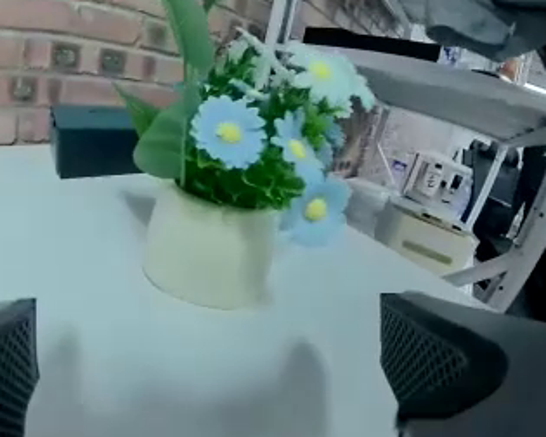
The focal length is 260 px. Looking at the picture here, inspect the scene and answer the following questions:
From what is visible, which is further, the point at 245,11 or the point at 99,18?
the point at 245,11

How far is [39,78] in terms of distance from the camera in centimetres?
25.9

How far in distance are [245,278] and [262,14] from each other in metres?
0.607

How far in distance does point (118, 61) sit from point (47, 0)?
0.153m

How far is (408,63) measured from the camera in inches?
15.89

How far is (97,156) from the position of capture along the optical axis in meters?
0.272

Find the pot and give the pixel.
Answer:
[208,250]

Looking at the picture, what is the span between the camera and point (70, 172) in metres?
0.255

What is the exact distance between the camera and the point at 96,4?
0.857ft

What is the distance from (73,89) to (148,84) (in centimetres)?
13.7

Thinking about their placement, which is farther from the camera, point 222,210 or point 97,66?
point 97,66

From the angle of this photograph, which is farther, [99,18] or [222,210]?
[99,18]

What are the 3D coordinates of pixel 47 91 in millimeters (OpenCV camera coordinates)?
(-343, -190, 278)

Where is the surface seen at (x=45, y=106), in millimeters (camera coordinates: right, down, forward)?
(-351, -168, 288)

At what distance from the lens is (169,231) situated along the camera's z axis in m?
0.165

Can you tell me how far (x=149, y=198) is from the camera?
0.284m

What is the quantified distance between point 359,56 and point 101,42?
1.549 feet

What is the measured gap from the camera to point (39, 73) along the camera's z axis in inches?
10.04
